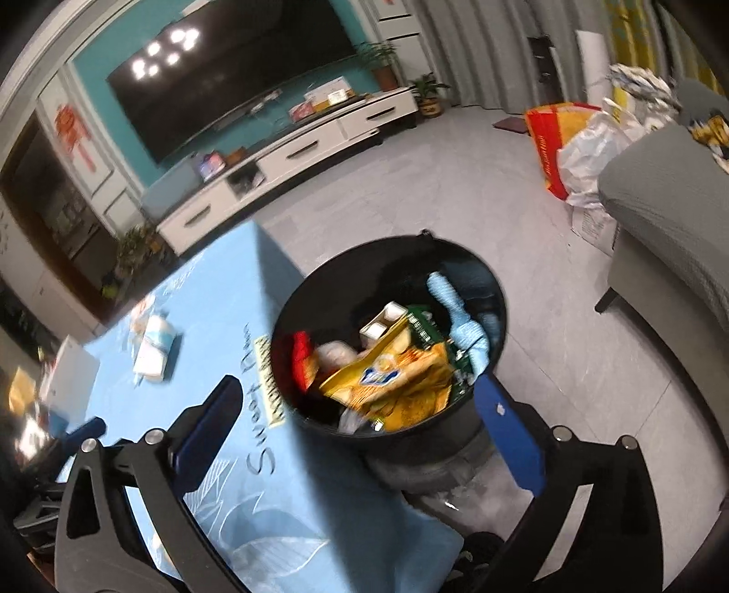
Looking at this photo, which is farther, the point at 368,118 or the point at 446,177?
the point at 368,118

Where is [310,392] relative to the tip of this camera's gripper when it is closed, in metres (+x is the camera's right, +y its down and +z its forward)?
(-0.049, 0.053, 0.120)

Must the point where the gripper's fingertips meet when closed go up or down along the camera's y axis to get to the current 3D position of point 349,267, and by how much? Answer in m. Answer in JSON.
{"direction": "up", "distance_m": 0.069}

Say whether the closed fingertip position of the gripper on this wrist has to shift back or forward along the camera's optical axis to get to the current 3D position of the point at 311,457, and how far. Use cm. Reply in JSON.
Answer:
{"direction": "forward", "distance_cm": 7.1}

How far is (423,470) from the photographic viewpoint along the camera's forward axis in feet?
0.926

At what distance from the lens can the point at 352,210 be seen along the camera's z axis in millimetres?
1289

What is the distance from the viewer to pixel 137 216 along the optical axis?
164.5 centimetres

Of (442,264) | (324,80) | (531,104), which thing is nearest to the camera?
(442,264)

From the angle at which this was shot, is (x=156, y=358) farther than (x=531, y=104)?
No

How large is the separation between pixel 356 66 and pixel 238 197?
134.6 cm

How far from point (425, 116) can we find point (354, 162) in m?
0.839

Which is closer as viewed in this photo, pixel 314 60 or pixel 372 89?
pixel 314 60

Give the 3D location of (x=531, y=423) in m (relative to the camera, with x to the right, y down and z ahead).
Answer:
(0.051, 0.039, 0.067)

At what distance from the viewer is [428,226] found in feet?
3.274

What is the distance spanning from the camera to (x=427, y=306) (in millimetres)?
341

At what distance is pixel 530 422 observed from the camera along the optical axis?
2.69 inches

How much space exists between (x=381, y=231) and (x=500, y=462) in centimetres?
90.3

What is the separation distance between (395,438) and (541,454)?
12.7 centimetres

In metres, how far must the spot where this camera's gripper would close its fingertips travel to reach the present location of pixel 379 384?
0.123

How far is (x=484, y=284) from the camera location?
24.1cm

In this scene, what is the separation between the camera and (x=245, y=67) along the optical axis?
1328 mm

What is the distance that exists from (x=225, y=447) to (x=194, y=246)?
1949mm

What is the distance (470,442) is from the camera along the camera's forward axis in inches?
10.83

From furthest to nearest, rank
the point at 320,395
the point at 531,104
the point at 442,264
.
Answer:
the point at 531,104
the point at 442,264
the point at 320,395

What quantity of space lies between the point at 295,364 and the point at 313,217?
1243mm

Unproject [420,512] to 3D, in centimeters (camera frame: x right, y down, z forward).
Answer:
(8.7, 31.5, 31.2)

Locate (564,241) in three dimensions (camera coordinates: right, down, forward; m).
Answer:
(0.643, -0.171, 0.707)
